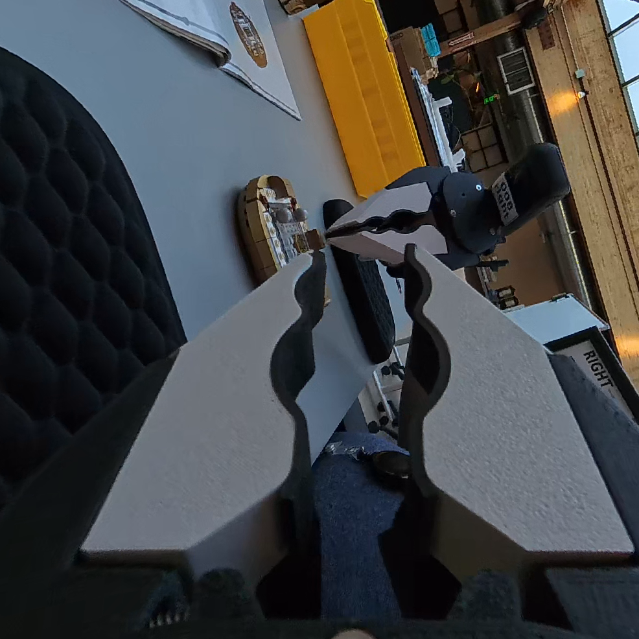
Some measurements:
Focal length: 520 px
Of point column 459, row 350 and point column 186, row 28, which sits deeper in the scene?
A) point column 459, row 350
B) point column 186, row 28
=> B
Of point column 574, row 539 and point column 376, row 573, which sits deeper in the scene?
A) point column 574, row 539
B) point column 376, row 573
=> B
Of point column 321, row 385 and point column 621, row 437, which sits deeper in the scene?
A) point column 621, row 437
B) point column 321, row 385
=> B
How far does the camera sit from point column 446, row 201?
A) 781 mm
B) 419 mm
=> B
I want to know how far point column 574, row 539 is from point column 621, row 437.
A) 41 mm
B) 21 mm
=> B
